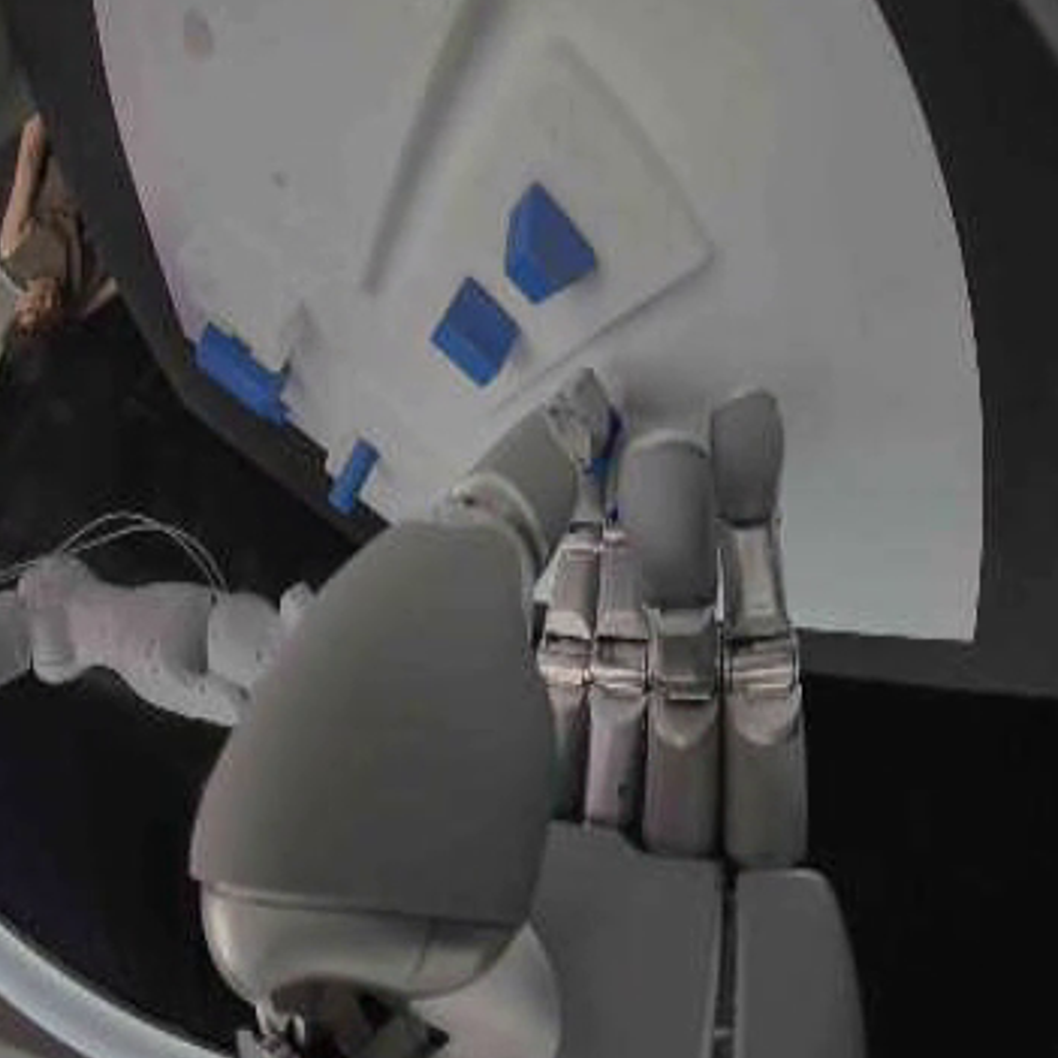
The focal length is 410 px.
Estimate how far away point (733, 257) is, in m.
0.07
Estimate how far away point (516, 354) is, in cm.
12.7
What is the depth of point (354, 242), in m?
0.12
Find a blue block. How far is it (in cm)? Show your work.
Position in the image: (550, 254)
Opposite edges: (513, 215), (570, 285)
Apparent span = √((570 − 513)² + (285 − 215)²) = 90 px
Real span ≈ 1.8 cm
Depth = focal length × real span ÷ apparent span = 410 × 1.8 ÷ 90 = 8.2 cm
